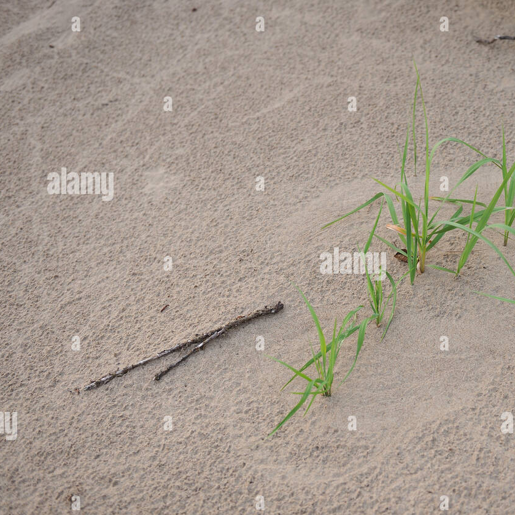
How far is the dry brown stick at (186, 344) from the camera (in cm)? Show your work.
Edge pixels: (80, 391), (283, 302)
Real size ≈ 23.9 cm
Size in pixels = √((283 - 80)² + (391 - 302)²) = 222 px
Focal length ≈ 1220 px
Distance from the camera = focal length × real size / size in pixels = 1220 × 23.9 / 222 = 131.3 cm
